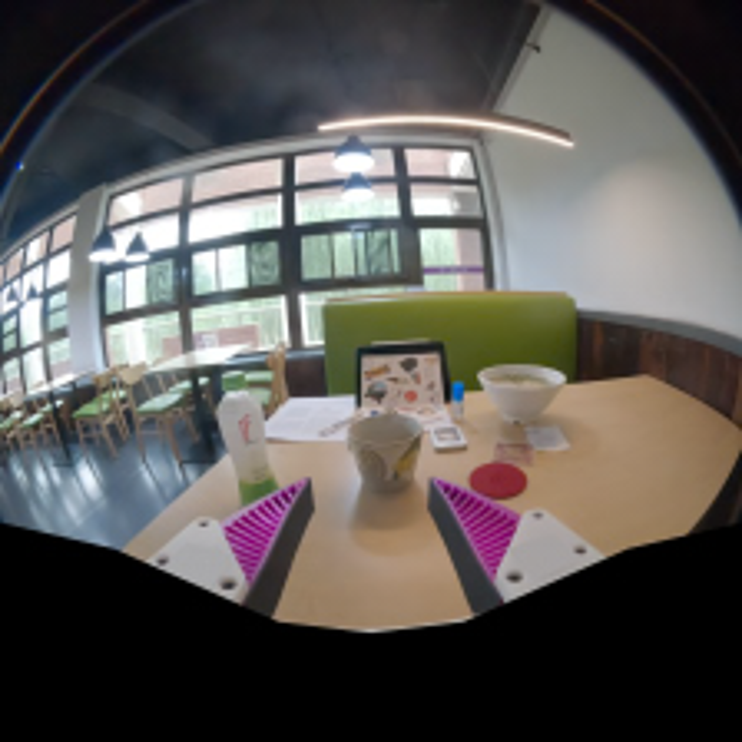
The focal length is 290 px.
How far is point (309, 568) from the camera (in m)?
0.248
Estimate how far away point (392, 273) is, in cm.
313.0
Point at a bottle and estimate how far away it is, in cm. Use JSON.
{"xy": [246, 445], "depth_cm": 32.2}
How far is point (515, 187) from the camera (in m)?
2.133
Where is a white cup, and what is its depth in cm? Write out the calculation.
Location: (389, 452)
Edges: (352, 452), (419, 452)
Apparent size = 419 - 352 = 67 px
Actual size ≈ 8.9 cm
Depth = focal length * actual size / apparent size = 290 * 8.9 / 67 = 38.5 cm
